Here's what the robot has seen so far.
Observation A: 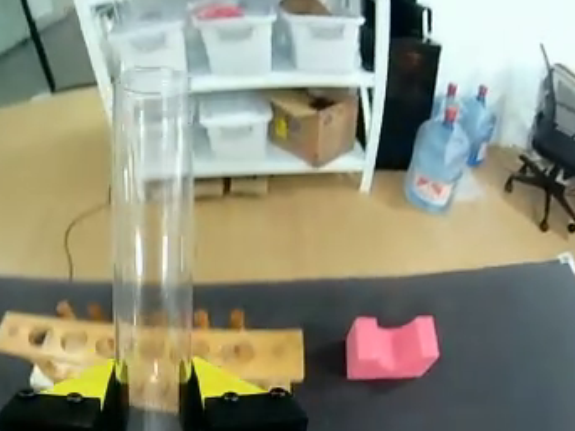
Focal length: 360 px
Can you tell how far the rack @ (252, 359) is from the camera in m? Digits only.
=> 0.22
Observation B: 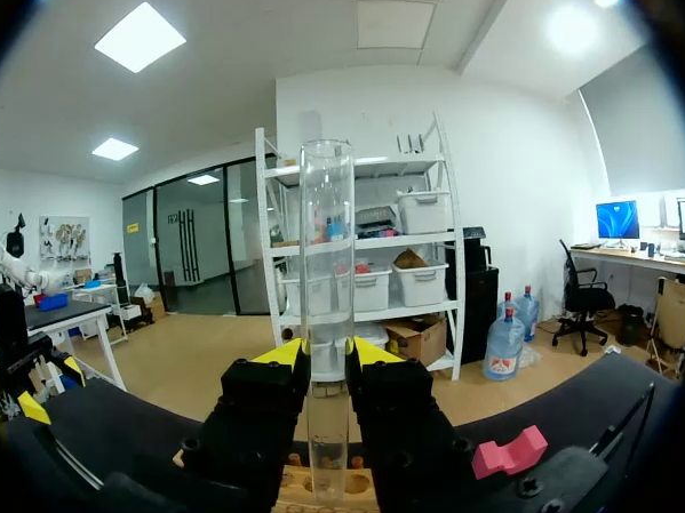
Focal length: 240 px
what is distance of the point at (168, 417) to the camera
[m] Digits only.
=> 0.26
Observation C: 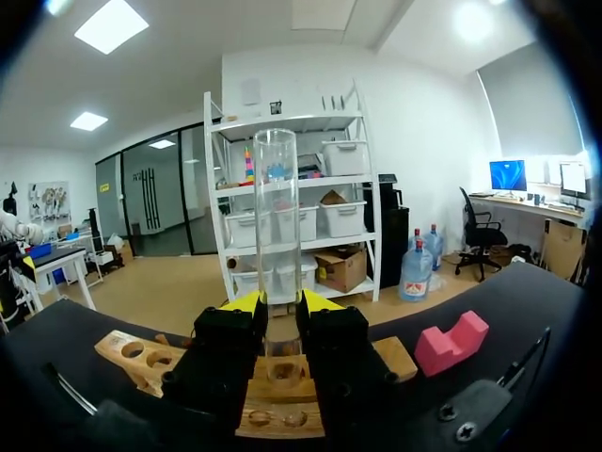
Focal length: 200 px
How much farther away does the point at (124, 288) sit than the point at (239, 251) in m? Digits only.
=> 0.50
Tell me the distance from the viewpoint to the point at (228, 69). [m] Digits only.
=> 1.54
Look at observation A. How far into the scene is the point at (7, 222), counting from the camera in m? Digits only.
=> 1.47
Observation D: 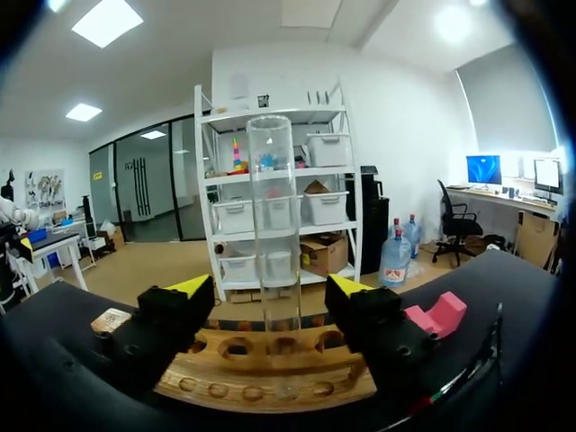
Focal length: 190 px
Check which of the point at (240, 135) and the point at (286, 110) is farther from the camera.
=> point at (240, 135)
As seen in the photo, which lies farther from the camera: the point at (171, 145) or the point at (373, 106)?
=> point at (171, 145)
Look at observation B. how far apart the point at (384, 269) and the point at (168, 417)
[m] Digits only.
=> 1.27
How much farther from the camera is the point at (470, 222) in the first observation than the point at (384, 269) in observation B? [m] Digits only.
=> 0.24
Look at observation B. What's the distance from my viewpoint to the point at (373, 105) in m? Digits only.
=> 1.68
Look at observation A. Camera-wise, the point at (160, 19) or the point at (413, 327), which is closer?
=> point at (413, 327)
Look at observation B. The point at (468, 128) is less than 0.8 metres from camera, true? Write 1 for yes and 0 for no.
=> 0
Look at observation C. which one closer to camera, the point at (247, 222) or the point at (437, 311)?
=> point at (437, 311)
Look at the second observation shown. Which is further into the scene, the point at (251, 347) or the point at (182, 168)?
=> point at (182, 168)
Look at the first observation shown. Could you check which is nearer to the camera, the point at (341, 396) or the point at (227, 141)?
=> point at (341, 396)
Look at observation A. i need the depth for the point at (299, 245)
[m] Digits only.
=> 1.47
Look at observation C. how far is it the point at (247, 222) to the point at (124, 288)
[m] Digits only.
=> 2.14
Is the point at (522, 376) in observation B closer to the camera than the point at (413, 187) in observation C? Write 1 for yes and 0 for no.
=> 1
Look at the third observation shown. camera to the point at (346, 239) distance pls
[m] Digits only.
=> 1.31
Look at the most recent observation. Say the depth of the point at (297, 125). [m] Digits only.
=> 1.68
